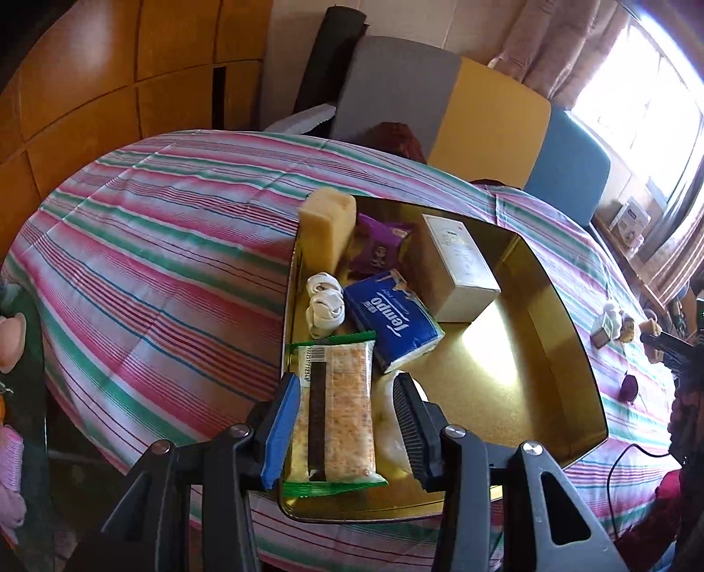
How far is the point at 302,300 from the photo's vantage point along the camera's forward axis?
22.3 centimetres

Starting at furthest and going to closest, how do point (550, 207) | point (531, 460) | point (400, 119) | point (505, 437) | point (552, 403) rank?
1. point (400, 119)
2. point (550, 207)
3. point (552, 403)
4. point (505, 437)
5. point (531, 460)

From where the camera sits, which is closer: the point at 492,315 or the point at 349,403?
the point at 349,403

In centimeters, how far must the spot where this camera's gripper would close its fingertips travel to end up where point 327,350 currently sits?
5.1

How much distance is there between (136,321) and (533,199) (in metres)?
0.741

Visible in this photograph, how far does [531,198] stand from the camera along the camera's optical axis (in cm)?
48.6

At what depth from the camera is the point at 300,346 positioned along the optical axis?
18.3cm

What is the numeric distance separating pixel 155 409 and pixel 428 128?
40.62 inches

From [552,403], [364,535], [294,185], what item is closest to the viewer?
[364,535]

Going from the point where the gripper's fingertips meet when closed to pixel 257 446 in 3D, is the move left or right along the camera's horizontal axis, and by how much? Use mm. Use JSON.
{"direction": "left", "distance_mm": 26}

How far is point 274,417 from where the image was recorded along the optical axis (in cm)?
8.0

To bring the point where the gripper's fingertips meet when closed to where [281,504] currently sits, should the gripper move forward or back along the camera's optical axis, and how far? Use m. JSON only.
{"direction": "back", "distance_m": 0.036}

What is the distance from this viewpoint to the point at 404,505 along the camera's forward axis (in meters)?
0.145

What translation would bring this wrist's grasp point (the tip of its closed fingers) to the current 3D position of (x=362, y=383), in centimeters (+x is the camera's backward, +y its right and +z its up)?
(-3.5, 1.1, -1.4)

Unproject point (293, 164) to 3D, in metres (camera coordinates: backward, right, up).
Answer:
(-0.396, -0.087, 0.234)

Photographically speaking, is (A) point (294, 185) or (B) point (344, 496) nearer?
(B) point (344, 496)

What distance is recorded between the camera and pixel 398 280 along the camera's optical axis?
0.737ft

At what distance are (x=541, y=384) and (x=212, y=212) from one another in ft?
1.401

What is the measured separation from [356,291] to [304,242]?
6.1cm

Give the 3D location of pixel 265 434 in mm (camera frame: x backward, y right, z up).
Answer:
(-72, -24, -38)

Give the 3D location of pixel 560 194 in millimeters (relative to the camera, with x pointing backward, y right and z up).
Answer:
(-739, 835, 436)

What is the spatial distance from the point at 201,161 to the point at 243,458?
1.607 ft

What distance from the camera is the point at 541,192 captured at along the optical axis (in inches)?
30.19

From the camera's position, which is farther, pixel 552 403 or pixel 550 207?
pixel 550 207

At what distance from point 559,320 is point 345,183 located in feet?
1.127

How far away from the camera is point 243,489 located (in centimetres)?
5.5

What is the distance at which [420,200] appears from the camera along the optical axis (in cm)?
38.2
